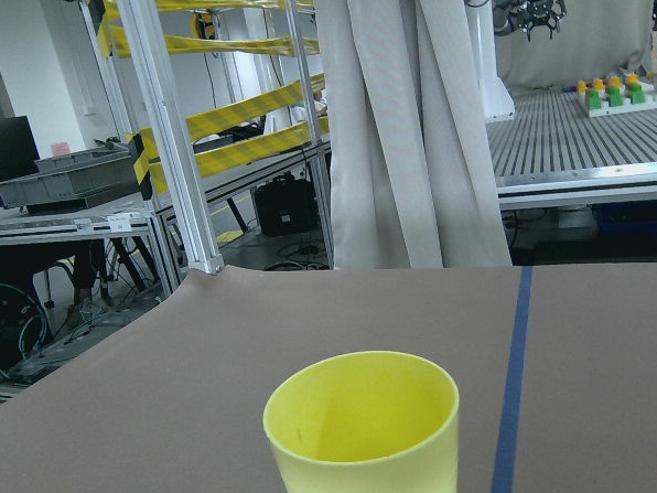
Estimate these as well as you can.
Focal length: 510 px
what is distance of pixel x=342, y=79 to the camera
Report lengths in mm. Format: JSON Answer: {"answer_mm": 1046}
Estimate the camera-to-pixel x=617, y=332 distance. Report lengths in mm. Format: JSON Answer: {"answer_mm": 373}
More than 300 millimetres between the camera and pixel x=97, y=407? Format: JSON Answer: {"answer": true}
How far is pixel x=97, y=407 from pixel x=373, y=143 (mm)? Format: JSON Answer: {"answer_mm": 799}
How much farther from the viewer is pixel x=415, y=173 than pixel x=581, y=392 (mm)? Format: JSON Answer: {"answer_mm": 691}
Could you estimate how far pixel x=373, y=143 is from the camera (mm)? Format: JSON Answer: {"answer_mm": 1074}
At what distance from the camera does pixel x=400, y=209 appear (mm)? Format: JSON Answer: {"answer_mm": 1031}
